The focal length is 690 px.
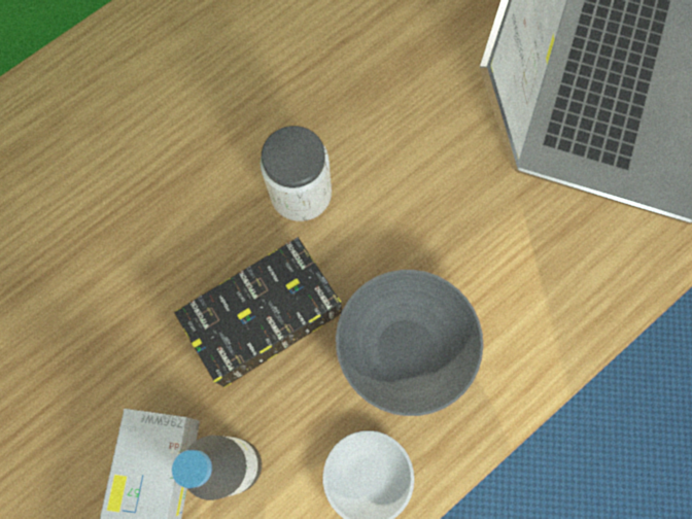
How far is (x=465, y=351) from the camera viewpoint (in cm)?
79.5

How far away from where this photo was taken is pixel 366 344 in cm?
82.0

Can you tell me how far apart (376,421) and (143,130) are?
1.586ft

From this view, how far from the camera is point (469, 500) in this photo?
1.516 meters

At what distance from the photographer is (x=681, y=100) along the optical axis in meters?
0.899

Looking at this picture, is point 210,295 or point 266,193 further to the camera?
point 266,193

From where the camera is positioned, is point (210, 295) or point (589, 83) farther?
point (589, 83)

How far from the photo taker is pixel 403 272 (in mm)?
793

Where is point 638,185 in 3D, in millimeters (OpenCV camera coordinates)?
(369, -93, 867)

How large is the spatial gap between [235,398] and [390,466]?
198 millimetres

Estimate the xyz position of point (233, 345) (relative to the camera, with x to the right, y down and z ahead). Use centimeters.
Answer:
(-12.5, 9.6, 76.4)

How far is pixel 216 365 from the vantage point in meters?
0.758

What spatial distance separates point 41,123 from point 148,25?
0.199 m

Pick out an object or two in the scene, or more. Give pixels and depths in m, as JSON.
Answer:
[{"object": "bowl", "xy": [368, 477], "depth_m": 0.783}, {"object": "jar", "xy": [297, 172], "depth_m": 0.761}, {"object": "box", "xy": [258, 312], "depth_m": 0.774}, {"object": "bottle", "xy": [217, 466], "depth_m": 0.610}]

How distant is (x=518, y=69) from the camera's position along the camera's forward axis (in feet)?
2.601

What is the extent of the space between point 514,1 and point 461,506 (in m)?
1.133

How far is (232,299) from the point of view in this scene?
2.554 feet
